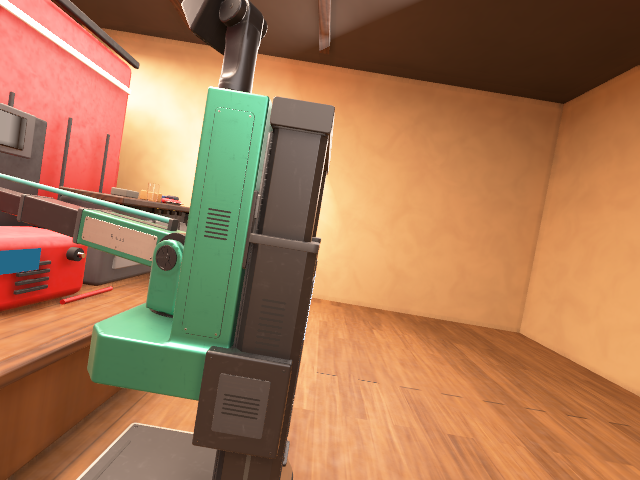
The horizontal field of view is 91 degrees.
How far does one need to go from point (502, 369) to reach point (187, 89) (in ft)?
15.857

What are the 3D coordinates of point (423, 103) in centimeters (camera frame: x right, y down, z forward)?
(137.4, -181.2, 418.6)

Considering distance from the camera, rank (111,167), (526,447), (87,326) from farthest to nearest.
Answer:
1. (111,167)
2. (526,447)
3. (87,326)

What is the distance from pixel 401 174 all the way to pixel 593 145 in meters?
2.116

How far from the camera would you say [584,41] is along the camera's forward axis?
9.762 ft

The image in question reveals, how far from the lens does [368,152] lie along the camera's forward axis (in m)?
4.218

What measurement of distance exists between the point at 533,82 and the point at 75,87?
179.41 inches

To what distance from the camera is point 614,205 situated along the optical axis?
3.179 meters

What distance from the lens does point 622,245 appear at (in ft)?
9.921

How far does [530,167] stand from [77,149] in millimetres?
4872

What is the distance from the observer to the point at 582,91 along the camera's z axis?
380.3 centimetres

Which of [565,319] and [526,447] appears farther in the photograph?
[565,319]

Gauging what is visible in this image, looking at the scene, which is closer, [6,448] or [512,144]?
[6,448]

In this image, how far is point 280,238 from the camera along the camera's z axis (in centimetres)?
55.0

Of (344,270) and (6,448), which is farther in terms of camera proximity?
(344,270)

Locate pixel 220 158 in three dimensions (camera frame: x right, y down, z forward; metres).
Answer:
(-0.174, -0.142, 0.550)

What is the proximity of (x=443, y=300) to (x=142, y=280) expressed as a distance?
3639mm

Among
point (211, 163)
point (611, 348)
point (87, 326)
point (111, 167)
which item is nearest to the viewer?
point (211, 163)

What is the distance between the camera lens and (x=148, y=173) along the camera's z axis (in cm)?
426.6

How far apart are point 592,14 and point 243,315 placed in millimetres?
3791

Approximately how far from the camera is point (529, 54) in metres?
3.292

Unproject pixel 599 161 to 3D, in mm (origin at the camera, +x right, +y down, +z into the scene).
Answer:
(3058, -859, 3449)

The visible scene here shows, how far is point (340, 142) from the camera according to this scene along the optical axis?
4.218 metres
